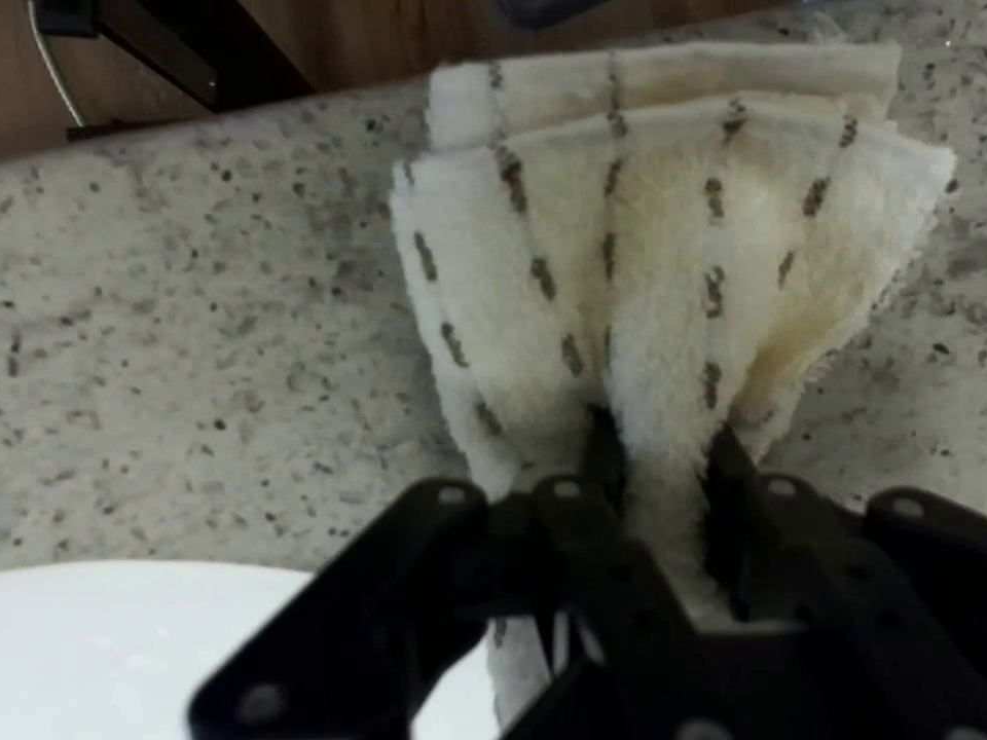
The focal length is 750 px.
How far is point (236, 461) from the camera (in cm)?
17.9
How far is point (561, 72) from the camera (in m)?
0.147
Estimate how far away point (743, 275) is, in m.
0.142
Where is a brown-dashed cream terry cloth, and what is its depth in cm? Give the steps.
Location: (662, 201)
Opposite edges: (430, 147), (830, 352)
Size in the image = √((830 − 430)² + (352 − 147)²) = 449 px
True size ≈ 8.9 cm
Depth = focal length × true size / size in the image = 750 × 8.9 / 449 = 14.9 cm
